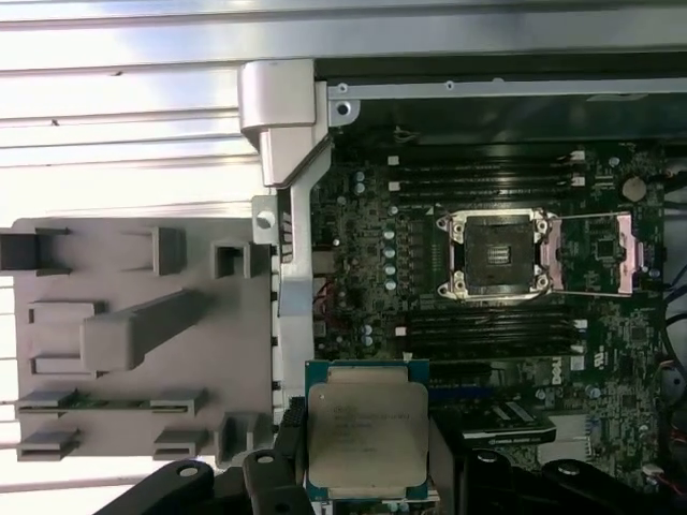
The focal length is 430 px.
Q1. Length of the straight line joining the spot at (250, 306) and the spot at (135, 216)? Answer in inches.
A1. 4.9

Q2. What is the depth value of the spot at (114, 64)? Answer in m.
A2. 0.356

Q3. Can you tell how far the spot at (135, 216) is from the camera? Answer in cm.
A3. 36.3

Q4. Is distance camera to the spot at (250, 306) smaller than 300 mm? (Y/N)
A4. N

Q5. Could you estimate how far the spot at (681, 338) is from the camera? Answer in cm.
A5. 37.7

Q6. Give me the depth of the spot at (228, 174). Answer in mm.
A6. 363

